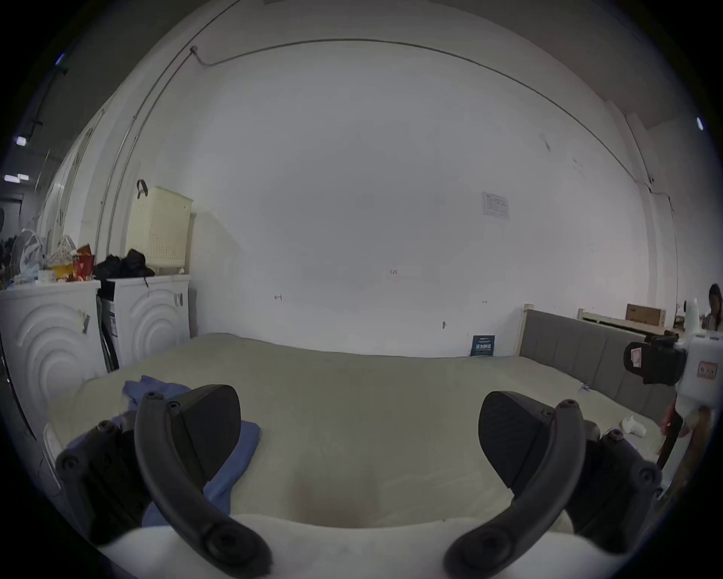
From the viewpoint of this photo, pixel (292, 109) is 32.8 inches away.
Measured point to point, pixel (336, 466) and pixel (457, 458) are 9.7 inches apart.
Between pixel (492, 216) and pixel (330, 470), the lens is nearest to pixel (330, 470).
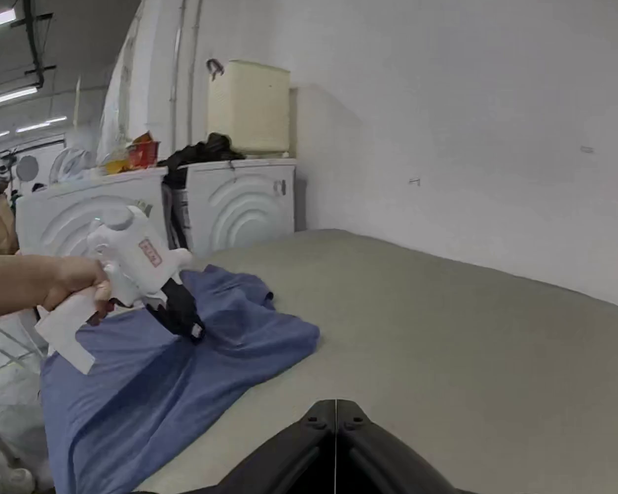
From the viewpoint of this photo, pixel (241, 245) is 48.6 inches away.
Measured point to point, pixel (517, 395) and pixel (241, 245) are 45.1 inches apart.
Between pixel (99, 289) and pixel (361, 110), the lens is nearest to pixel (99, 289).
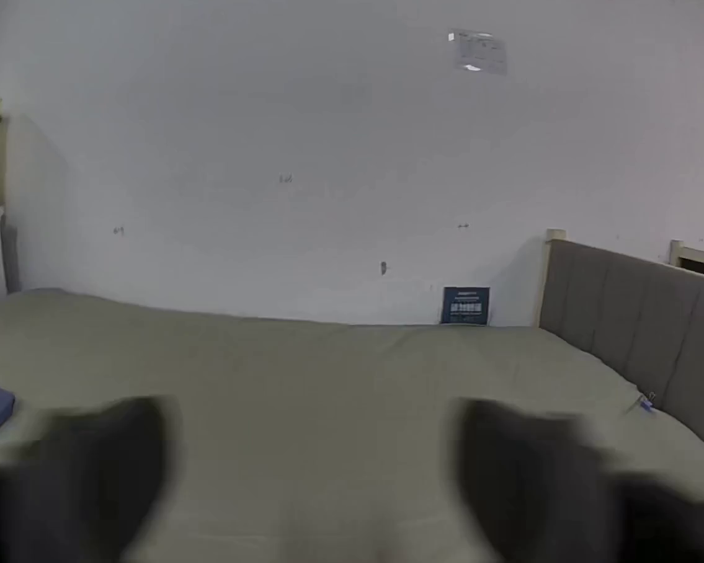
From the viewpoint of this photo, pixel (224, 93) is 39.5 inches away.
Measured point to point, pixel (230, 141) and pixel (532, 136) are 41.5 inches apart.
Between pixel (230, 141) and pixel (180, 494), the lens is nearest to pixel (180, 494).
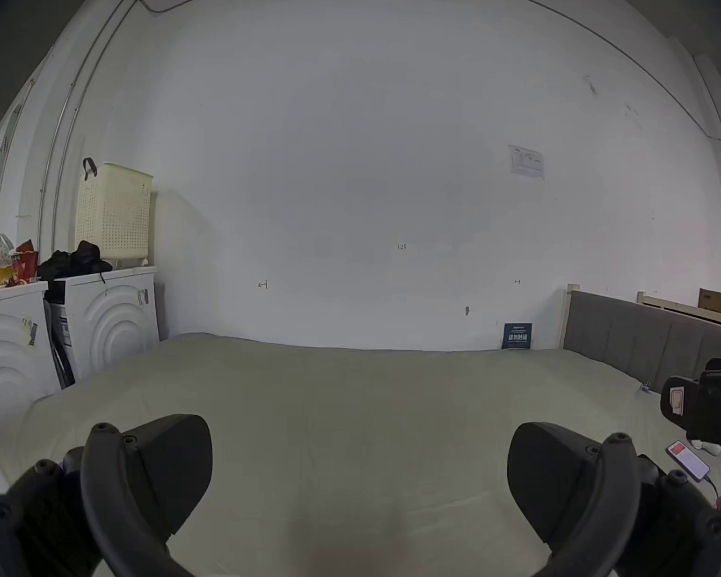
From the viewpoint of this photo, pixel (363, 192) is 44.9 inches away.
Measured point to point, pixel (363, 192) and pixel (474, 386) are 35.6 inches apart.
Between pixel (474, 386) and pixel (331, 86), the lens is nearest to pixel (474, 386).
